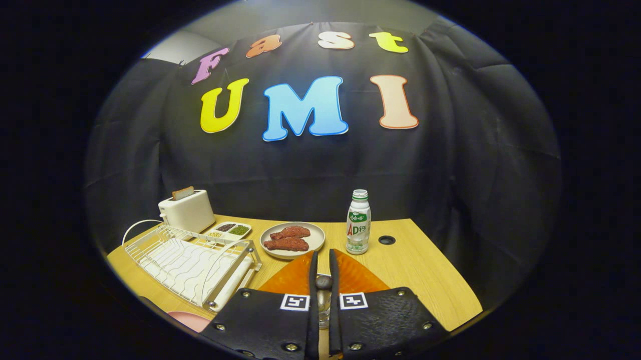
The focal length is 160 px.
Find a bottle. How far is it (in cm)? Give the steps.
Position in the image: (358, 222)
Opposite edges: (346, 221), (370, 222)
Apparent size = √((370 - 346)² + (222 - 221)²) = 24 px
Real size ≈ 5.8 cm
Depth = focal length × real size / apparent size = 160 × 5.8 / 24 = 38.7 cm
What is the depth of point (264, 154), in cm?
62.1
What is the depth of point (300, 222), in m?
0.554
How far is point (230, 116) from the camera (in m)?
0.589
